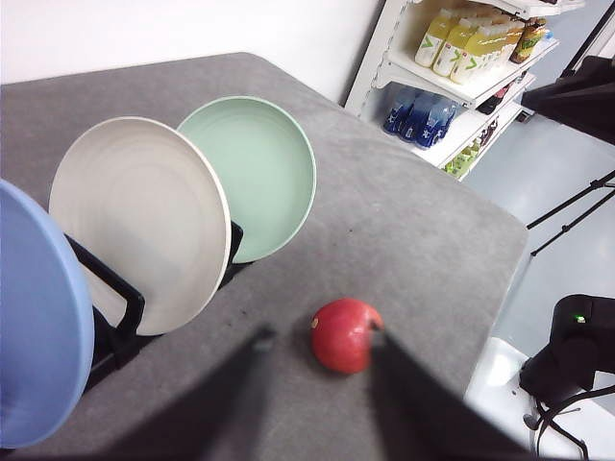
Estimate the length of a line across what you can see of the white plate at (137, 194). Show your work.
Physical size ≈ 19.8 cm
Edges: (88, 131), (210, 298)
Size in pixels = sqrt((210 - 88)^2 + (298 - 131)^2) = 207 px
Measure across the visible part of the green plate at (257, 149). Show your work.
Physical size ≈ 19.5 cm
Edges: (227, 97), (288, 241)
Size in pixels = sqrt((288 - 227)^2 + (241 - 97)^2) = 156 px
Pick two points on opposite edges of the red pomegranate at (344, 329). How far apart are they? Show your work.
Physical size ≈ 7.7 cm
Edges: (330, 368), (356, 300)
Size in pixels = sqrt((356 - 330)^2 + (368 - 300)^2) = 73 px
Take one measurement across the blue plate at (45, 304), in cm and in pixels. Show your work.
Physical size ≈ 15.1 cm
Edges: (47, 214), (47, 436)
Size in pixels = 436 - 214 = 222 px
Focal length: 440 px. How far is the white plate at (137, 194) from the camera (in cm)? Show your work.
Depth = focal length * physical size / size in pixels = 440 * 19.8 / 207 = 42.1 cm
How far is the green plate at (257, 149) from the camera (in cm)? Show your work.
Depth = focal length * physical size / size in pixels = 440 * 19.5 / 156 = 55.0 cm
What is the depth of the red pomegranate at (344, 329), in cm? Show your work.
Depth = focal length * physical size / size in pixels = 440 * 7.7 / 73 = 46.4 cm
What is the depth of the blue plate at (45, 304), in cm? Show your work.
Depth = focal length * physical size / size in pixels = 440 * 15.1 / 222 = 29.9 cm
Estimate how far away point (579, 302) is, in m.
0.496
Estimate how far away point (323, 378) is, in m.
0.474
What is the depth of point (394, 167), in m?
0.905
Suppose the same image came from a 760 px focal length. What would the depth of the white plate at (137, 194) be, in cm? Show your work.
Depth = focal length * physical size / size in pixels = 760 * 19.8 / 207 = 72.7 cm
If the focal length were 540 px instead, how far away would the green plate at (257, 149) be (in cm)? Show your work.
Depth = focal length * physical size / size in pixels = 540 * 19.5 / 156 = 67.5 cm
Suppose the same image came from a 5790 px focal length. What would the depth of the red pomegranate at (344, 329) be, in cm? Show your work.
Depth = focal length * physical size / size in pixels = 5790 * 7.7 / 73 = 610.7 cm
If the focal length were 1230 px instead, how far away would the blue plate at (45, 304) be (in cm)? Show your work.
Depth = focal length * physical size / size in pixels = 1230 * 15.1 / 222 = 83.7 cm
